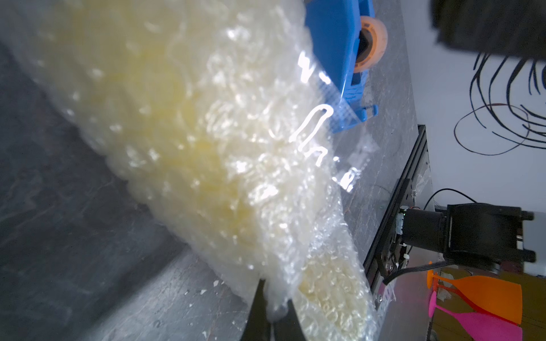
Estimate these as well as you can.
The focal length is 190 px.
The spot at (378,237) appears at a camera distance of thirty-one centimetres.
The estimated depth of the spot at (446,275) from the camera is fifty-five centimetres.
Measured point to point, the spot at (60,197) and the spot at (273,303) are ten centimetres apart.
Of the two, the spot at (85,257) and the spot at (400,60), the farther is the spot at (400,60).
